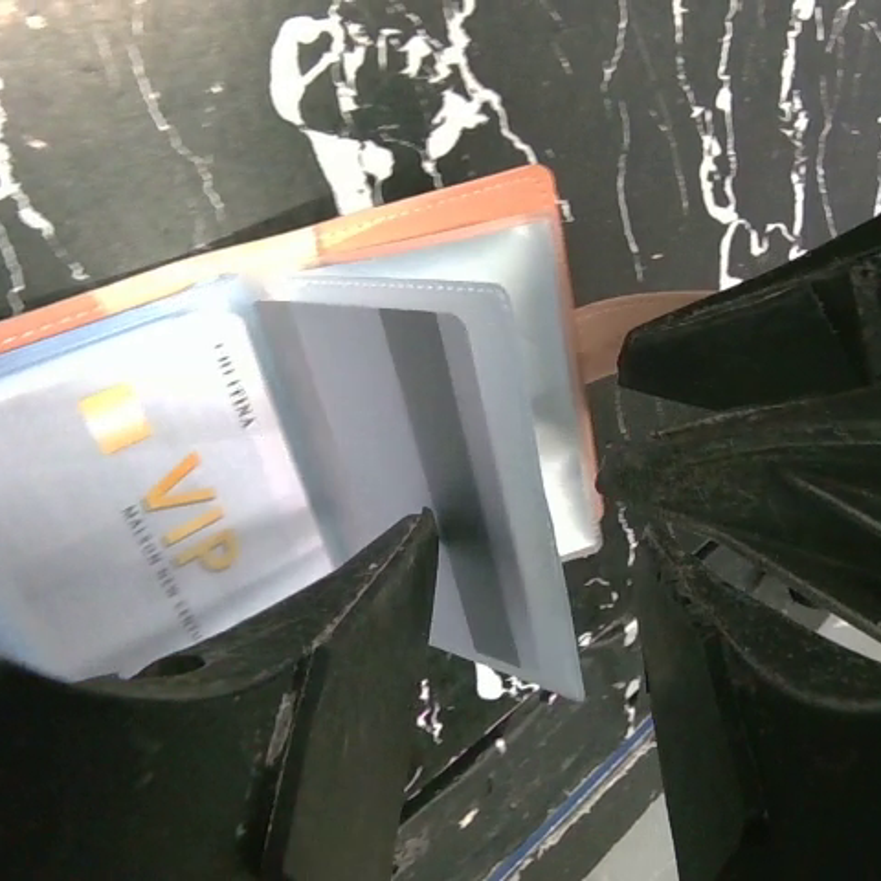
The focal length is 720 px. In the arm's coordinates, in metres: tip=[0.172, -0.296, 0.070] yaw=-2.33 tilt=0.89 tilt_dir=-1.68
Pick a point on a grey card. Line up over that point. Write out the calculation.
Grey card: pixel (435, 478)
Going straight down, the gripper lands at: (383, 461)
Gap right in the picture ≈ -0.017 m (measured parallel to the ground, though from here the point appears right of the landing spot)
Gap up in the picture ≈ 0.015 m (measured parallel to the ground, though from here the point appears below the landing spot)
Picture right, in the arm's axes = (cos(yaw), sin(yaw)) = (cos(-2.33), sin(-2.33)) = (-0.688, -0.725)
Picture up, in the arm's axes = (-sin(yaw), cos(yaw)) = (0.725, -0.688)
Move = gap right × picture right + gap up × picture up = -0.017 × (-0.688, -0.725) + 0.015 × (0.725, -0.688) = (0.023, 0.002) m
New position = tip + move = (0.172, -0.296) + (0.023, 0.002) = (0.195, -0.294) m
Distance to move = √(0.023² + 0.002²) = 0.023 m
Lined up before the move (within 0.02 m)? 0.023 ≥ 0.02, so no
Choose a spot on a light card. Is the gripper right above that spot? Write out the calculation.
Light card: pixel (134, 498)
Going straight down, the gripper lands at: (383, 461)
Gap right in the picture ≈ -0.062 m
Gap up in the picture ≈ 0.014 m (measured parallel to the ground, though from here the point appears below the landing spot)
Picture right, in the arm's axes = (cos(yaw), sin(yaw)) = (cos(-2.33), sin(-2.33)) = (-0.688, -0.725)
Picture up, in the arm's axes = (-sin(yaw), cos(yaw)) = (0.725, -0.688)
Move = gap right × picture right + gap up × picture up = -0.062 × (-0.688, -0.725) + 0.014 × (0.725, -0.688) = (0.053, 0.035) m
New position = tip + move = (0.172, -0.296) + (0.053, 0.035) = (0.225, -0.261) m
Distance to move = √(0.053² + 0.035²) = 0.064 m
Lined up (within 0.02 m)? 0.064 ≥ 0.02, so no
